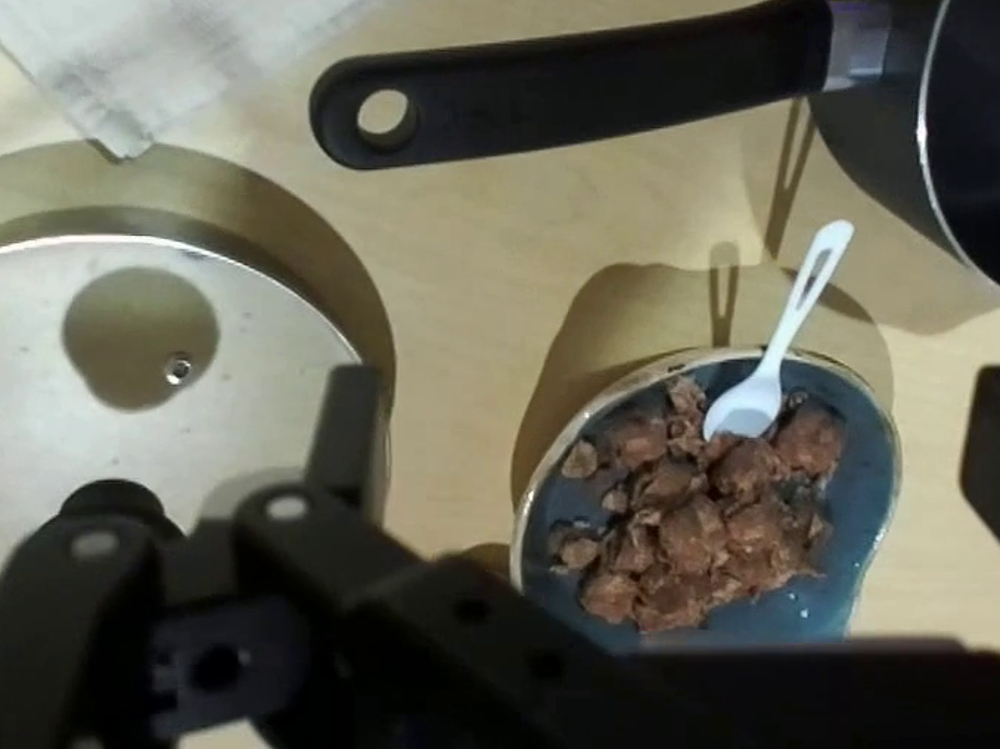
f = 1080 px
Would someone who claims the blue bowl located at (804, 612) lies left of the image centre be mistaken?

Yes.

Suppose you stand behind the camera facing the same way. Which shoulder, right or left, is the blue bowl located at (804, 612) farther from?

Left.

